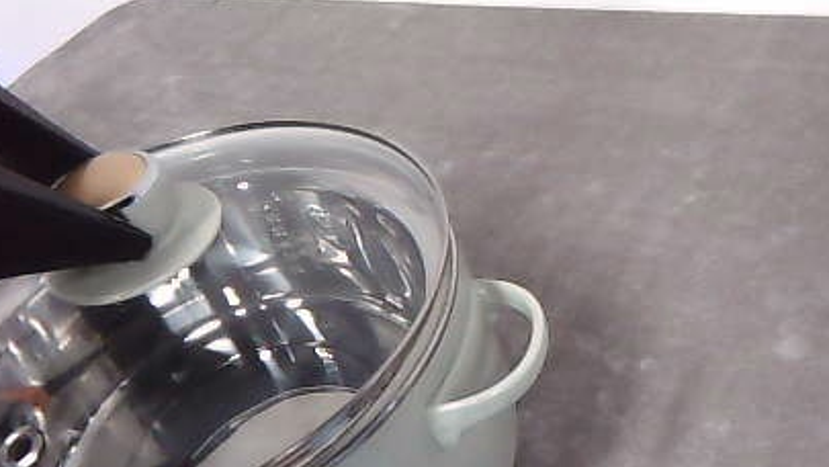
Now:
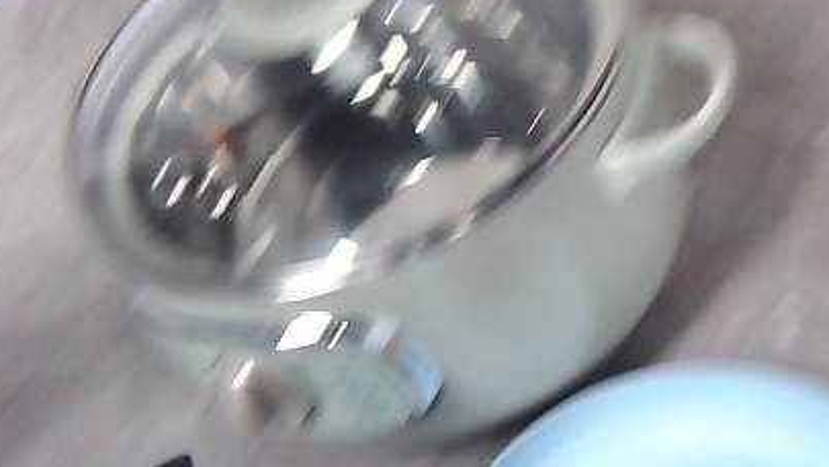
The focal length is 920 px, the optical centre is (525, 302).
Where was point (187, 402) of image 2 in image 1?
out of view
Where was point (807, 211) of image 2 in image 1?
[631, 438]
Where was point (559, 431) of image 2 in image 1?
out of view
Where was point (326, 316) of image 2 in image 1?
out of view
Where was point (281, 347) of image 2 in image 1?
out of view
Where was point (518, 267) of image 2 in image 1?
out of view
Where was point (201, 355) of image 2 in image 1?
out of view
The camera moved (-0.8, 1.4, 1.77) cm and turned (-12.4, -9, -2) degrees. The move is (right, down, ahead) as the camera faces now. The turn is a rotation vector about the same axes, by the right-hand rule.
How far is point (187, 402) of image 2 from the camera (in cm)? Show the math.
Same point in image 1: out of view, so can't triangulate
Depth ≈ 46.5 cm
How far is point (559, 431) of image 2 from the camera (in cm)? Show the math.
Same point in image 1: out of view, so can't triangulate
Depth ≈ 37.5 cm
